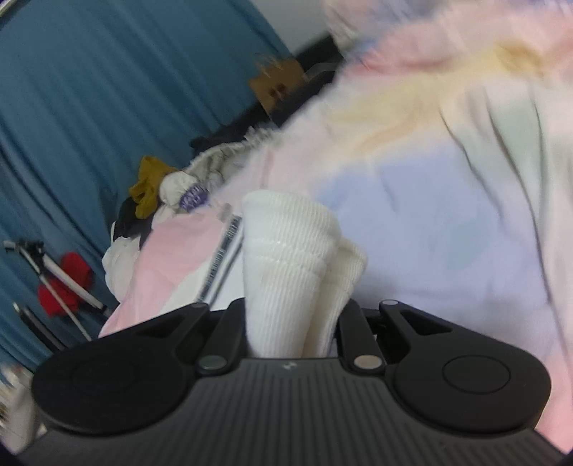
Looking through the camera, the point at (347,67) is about 66 centimetres away.
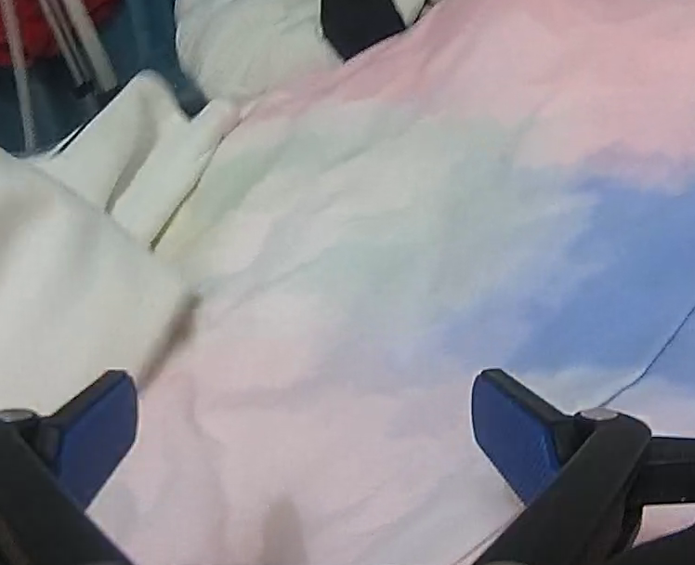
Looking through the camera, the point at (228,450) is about 28 centimetres away.
